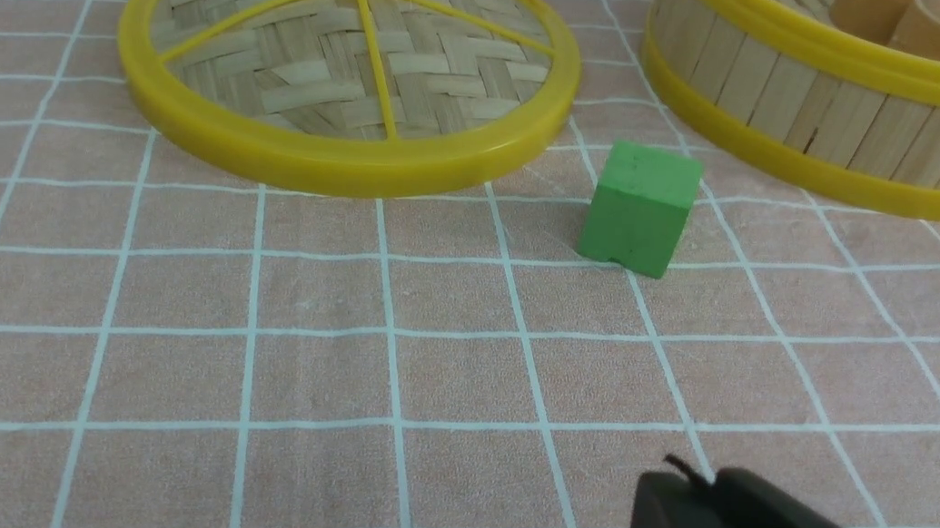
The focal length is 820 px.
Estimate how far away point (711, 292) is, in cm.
31.8
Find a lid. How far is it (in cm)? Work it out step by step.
Pixel: (349, 69)
Edges: (132, 92), (575, 92)
Span in pixels = 575 − 132 = 443 px
True span ≈ 19.9 cm
Depth = focal length × true span / span in pixels = 820 × 19.9 / 443 = 36.8 cm
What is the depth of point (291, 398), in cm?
26.3
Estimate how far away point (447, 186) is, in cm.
34.5
